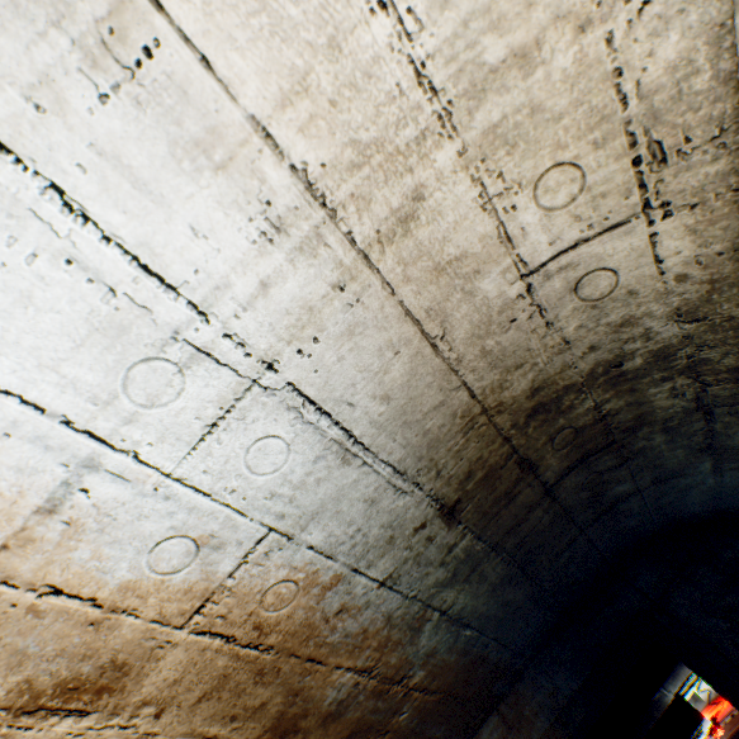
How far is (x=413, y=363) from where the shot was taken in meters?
1.14

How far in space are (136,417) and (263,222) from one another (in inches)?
19.1

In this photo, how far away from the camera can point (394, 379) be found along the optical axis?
44.6 inches

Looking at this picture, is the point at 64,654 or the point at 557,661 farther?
the point at 557,661

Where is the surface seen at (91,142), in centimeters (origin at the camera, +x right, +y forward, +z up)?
(-46, 67, 38)

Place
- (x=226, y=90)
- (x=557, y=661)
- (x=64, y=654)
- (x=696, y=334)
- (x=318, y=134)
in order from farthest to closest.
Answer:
(x=557, y=661), (x=696, y=334), (x=64, y=654), (x=318, y=134), (x=226, y=90)

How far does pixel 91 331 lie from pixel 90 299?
60mm

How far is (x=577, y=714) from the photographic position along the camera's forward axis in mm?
2023

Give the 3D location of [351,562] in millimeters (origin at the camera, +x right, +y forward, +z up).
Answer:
(-56, 1315, -614)

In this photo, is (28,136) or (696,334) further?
(696,334)

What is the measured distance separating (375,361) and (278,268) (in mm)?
358

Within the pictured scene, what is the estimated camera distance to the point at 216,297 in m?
0.84

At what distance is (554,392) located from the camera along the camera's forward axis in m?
1.41

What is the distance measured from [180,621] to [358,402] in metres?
0.74

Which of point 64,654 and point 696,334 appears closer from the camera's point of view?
point 64,654

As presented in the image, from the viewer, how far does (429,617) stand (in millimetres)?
1636

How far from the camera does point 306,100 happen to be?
760 mm

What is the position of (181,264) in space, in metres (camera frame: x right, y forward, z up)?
(-0.37, 0.79, 0.21)

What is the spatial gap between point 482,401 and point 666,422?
2.78ft

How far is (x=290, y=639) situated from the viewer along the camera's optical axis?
1.31 metres

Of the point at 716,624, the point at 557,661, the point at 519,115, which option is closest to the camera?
the point at 519,115

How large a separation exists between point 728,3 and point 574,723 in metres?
2.72

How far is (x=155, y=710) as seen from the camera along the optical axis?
1149mm
